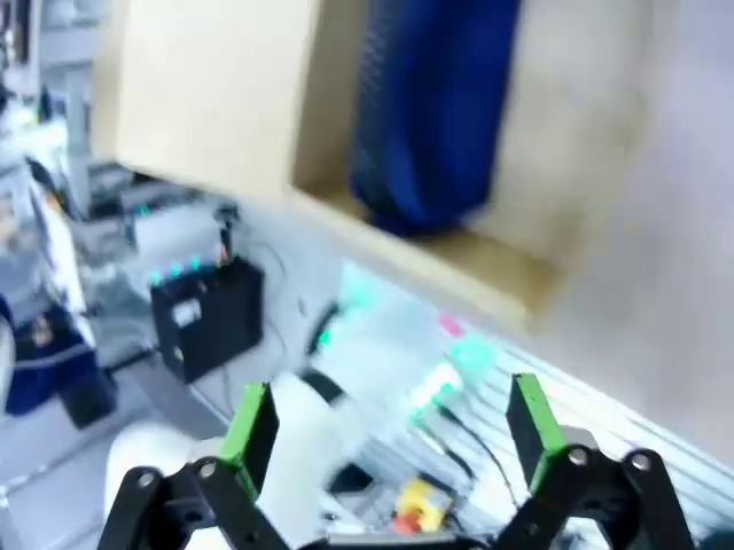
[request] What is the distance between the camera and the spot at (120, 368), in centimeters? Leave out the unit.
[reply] 261.2
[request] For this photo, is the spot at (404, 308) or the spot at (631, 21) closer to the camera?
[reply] spot at (631, 21)
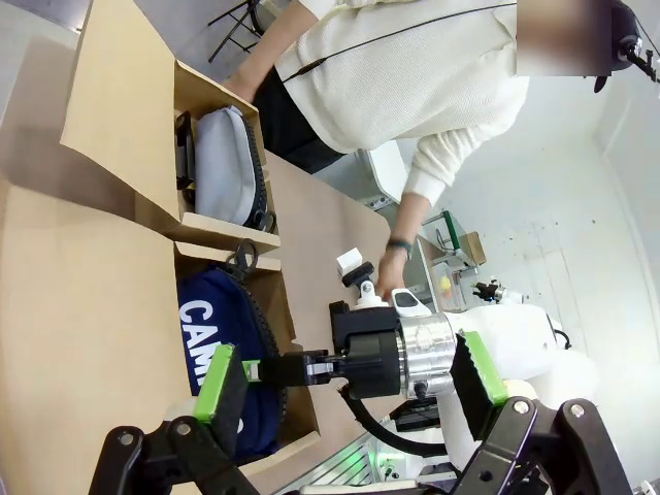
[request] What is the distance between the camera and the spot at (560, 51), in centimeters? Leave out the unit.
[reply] 53.4
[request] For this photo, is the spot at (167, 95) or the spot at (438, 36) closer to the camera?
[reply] spot at (167, 95)
